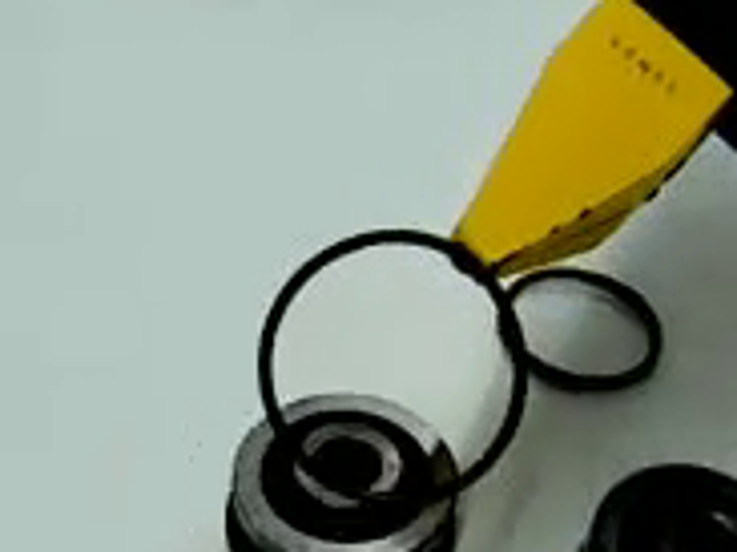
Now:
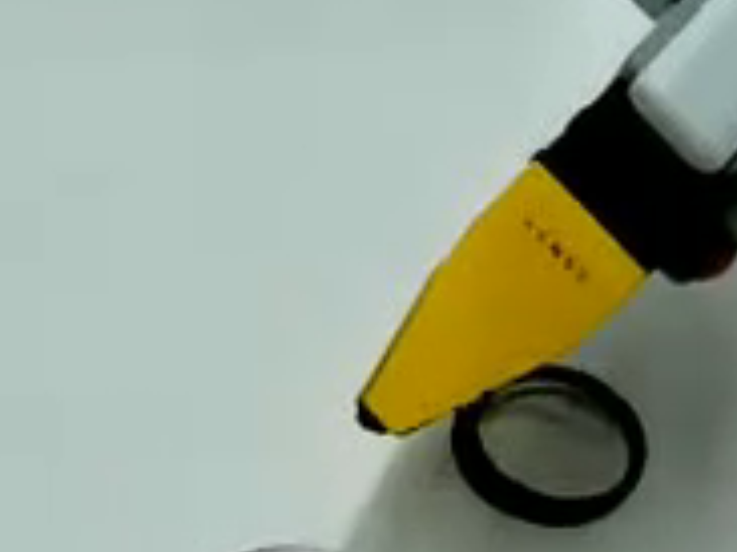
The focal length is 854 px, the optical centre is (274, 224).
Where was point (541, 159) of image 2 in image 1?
moved
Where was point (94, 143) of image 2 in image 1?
[150, 80]
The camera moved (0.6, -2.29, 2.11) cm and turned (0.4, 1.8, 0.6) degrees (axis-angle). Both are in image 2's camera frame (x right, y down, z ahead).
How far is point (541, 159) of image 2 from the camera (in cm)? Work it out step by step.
Same point in image 1: it moved, so can't triangulate
Depth ≈ 13.8 cm
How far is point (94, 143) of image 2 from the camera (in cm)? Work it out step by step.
Same point in image 1: (150, 80)
Lens distortion: small
Without the rotation = (150, 80) rotated by (-0.4, -1.8, -0.6) degrees = (121, 87)
Parallax in y = 87 − 143 = -56 px
Pixels from centre = 87 − 224 = -137 px
Depth = (focal length × move down − pixels from centre × move ahead) ÷ parallax = (854 × (-2.29) − (-137) × 2.11) ÷ (-56) = (-1955.66 − (-289.07)) ÷ (-56) = -1666.59 ÷ (-56) = 29.8 cm
